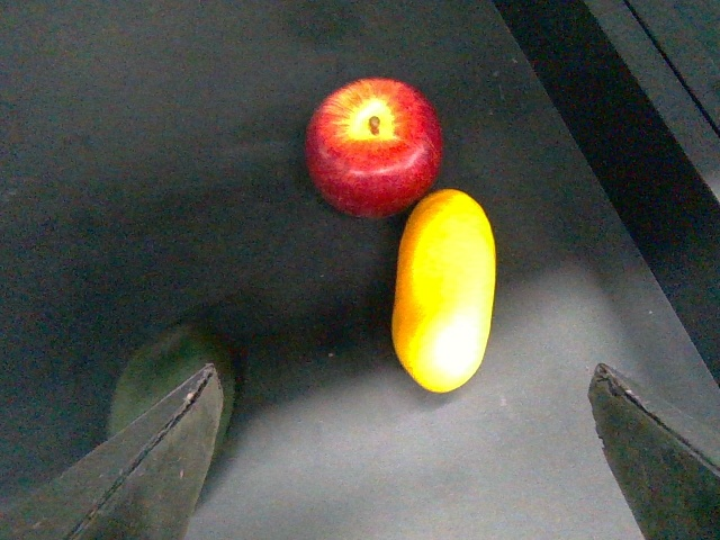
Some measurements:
Find the true width of the red apple.
A. 7.5 cm B. 4.1 cm
A

How much distance separates the camera from the red apple?
A. 39.8 cm B. 23.7 cm C. 14.1 cm
B

